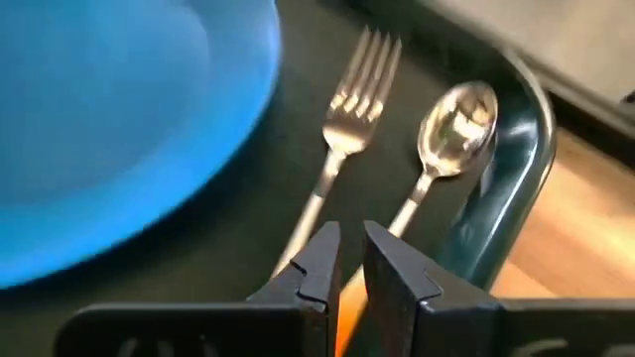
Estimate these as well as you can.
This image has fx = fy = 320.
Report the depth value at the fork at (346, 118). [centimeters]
Maybe 17.8 cm.

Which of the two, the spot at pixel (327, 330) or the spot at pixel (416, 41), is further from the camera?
The spot at pixel (416, 41), it's more distant.

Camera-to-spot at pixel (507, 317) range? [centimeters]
Roughly 3.6 cm.

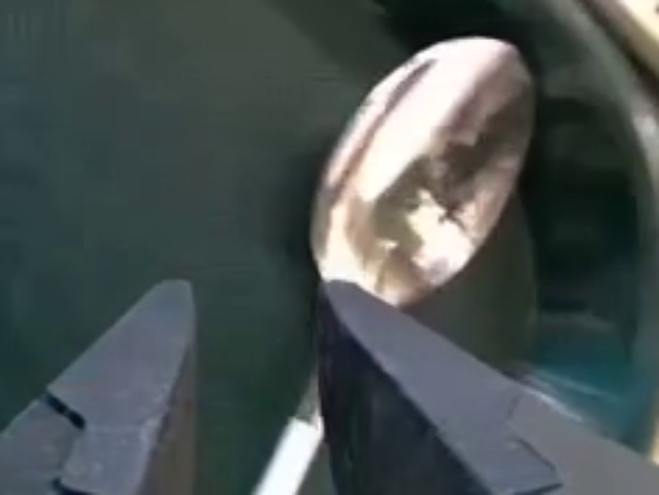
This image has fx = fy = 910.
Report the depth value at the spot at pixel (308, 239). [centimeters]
Maybe 17.1 cm.

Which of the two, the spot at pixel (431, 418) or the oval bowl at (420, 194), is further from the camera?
The oval bowl at (420, 194), it's more distant.

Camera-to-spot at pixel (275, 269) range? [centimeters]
Roughly 16.7 cm.

